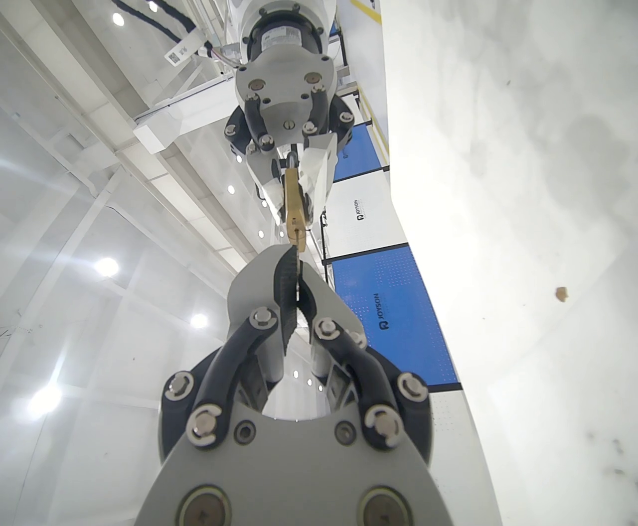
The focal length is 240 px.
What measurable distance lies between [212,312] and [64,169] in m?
3.09

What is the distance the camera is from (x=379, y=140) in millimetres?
3655

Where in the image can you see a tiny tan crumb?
(560, 295)

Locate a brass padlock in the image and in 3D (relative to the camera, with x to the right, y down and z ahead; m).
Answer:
(292, 202), at (-0.005, -0.036, 0.137)

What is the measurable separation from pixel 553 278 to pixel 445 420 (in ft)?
6.86

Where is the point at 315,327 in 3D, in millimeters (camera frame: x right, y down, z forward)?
(5, 23, 89)

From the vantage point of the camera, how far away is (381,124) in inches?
134.82

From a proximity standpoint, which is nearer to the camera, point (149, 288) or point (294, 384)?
point (149, 288)

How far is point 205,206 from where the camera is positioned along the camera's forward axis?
189.26 inches

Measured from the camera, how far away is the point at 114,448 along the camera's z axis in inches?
106.54

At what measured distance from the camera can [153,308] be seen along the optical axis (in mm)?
3534

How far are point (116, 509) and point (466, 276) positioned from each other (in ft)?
14.62

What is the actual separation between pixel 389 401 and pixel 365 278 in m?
2.54

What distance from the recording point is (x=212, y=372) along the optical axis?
0.07 m

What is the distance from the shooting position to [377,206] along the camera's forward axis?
2987 millimetres

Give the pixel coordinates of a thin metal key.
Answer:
(298, 252)

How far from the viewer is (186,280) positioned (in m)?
4.23

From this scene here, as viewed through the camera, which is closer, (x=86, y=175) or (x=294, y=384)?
(x=86, y=175)

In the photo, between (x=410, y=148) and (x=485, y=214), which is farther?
(x=410, y=148)

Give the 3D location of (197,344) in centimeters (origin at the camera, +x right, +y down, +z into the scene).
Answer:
(-185.9, 140.1, 418.6)
